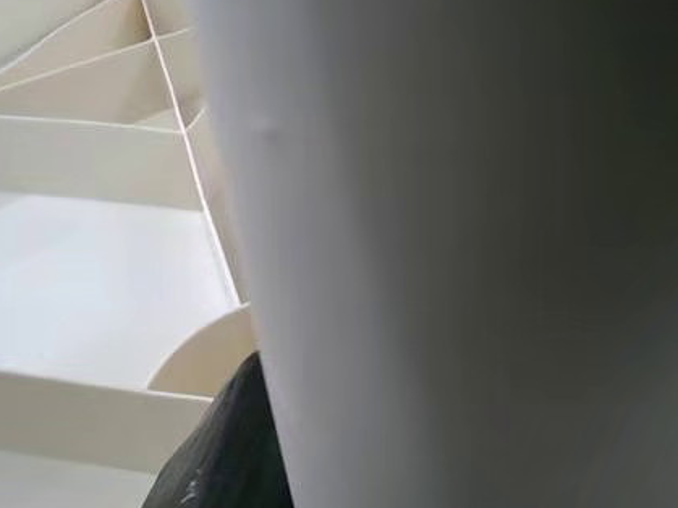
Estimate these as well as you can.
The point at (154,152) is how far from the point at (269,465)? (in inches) ~9.5in.
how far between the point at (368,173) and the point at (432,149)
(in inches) ~0.2in.
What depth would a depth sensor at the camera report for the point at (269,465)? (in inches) ~2.5in.
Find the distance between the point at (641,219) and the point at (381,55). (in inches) ~0.8in.
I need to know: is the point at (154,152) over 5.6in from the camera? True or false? True.
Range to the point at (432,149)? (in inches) ~1.7in.
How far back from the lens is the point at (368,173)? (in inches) ~1.8in.
